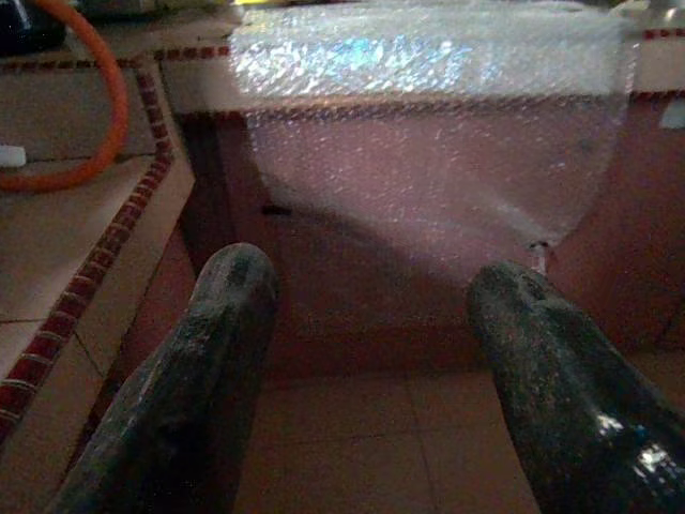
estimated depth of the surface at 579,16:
520 millimeters
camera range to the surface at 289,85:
509 millimeters
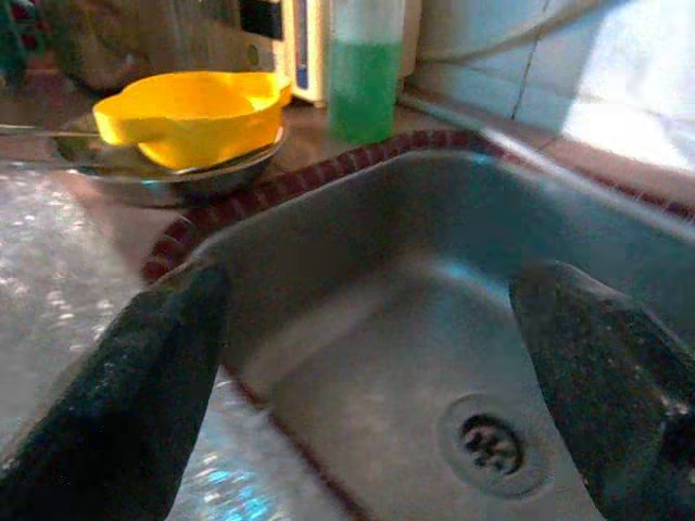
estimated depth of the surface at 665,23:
349 millimeters
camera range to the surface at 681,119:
364 millimeters
